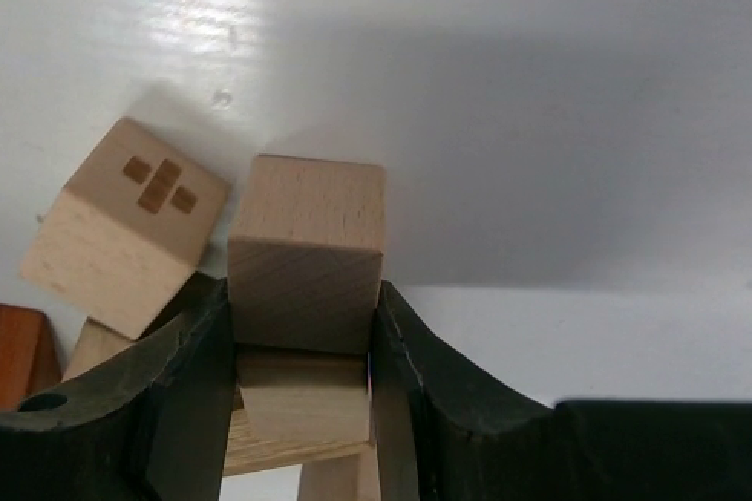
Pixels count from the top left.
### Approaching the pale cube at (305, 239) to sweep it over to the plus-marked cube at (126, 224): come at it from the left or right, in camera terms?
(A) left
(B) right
(B) right

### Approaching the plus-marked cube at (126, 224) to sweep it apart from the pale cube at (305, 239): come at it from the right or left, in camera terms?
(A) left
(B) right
(B) right

